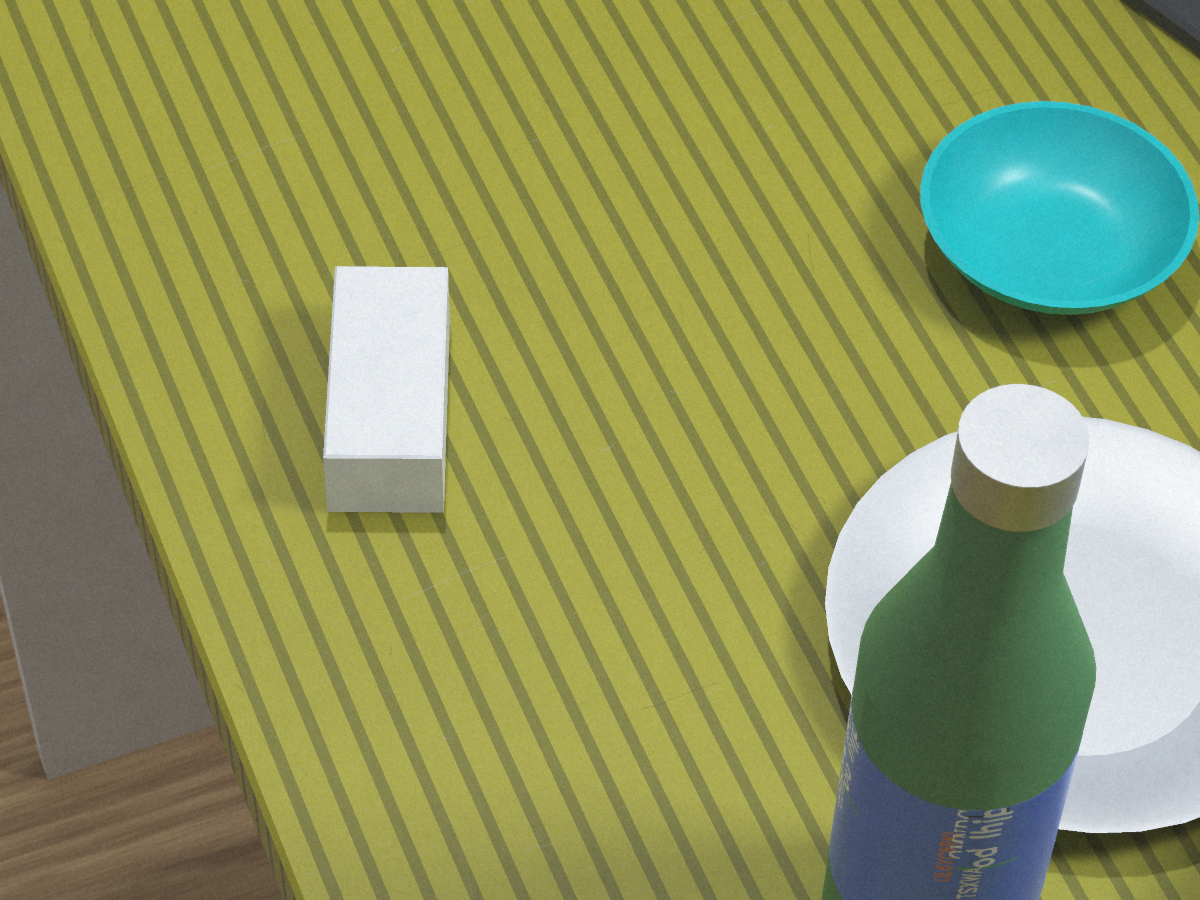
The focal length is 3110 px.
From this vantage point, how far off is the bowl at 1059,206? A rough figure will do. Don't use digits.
one hundred six centimetres
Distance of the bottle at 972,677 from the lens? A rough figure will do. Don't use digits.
seventy-five centimetres
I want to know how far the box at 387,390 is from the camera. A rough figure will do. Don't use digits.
ninety-seven centimetres
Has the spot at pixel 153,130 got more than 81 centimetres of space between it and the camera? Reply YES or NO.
YES
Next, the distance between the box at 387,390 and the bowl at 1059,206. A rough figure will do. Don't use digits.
twenty-five centimetres
